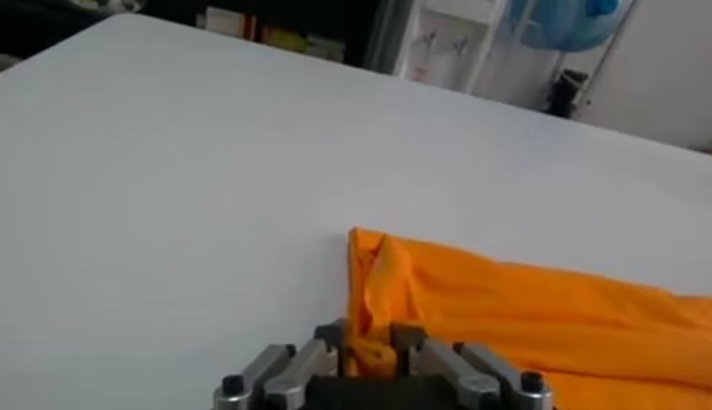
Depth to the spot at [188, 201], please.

291 mm

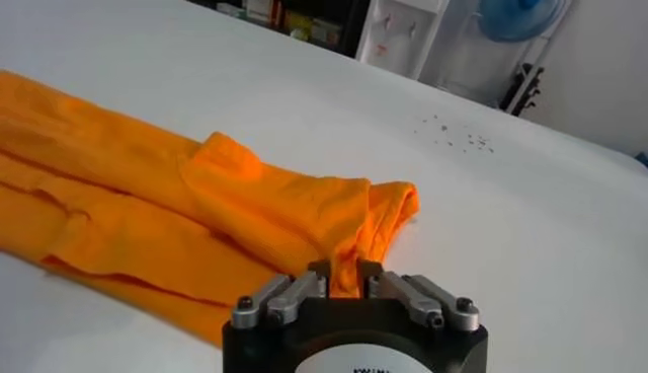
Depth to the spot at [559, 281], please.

296 mm

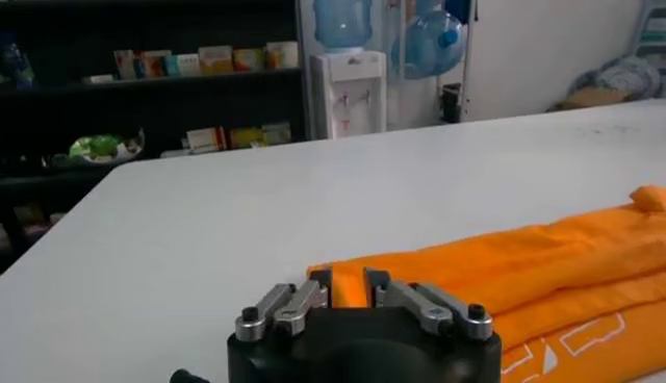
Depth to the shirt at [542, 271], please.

269 mm

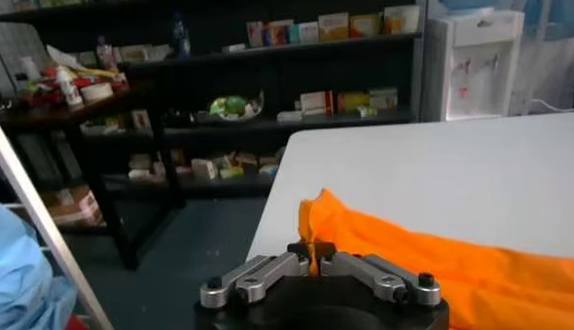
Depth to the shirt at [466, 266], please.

274 mm

